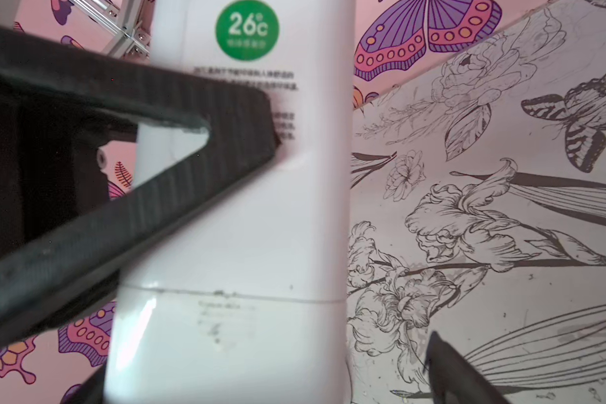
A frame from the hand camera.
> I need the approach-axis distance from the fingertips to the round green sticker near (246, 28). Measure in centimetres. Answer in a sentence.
The approach depth from the fingertips to the round green sticker near (246, 28) is about 2.3 cm.
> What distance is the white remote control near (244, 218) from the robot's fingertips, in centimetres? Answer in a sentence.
Distance from the claw tips to the white remote control near (244, 218) is estimated at 4.9 cm.
